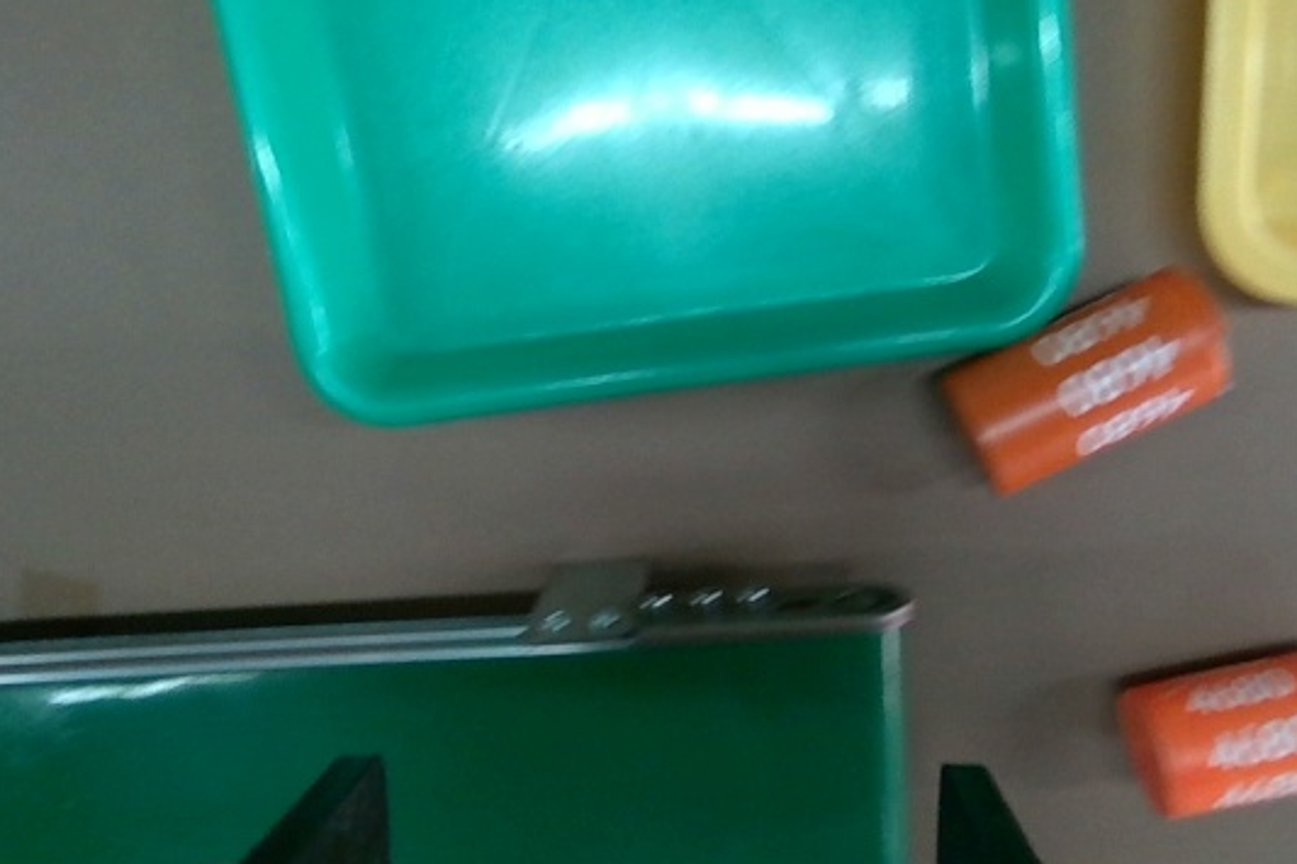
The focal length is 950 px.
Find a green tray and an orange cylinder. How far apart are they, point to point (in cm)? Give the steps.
Green tray: pixel (607, 125), depth ≈ 30.7 cm
Orange cylinder: pixel (1281, 726), depth ≈ 31.7 cm
Offset in the image plane ≈ 30.3 cm
Depth offset = 31.7 - 30.7 = 1.0 cm
Total distance = sqrt(offset in the image plane^2 + depth offset^2) = sqrt(30.3^2 + 1.0^2) = 30.3 cm
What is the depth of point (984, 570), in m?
0.344
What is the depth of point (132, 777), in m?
0.285
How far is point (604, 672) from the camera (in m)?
0.277
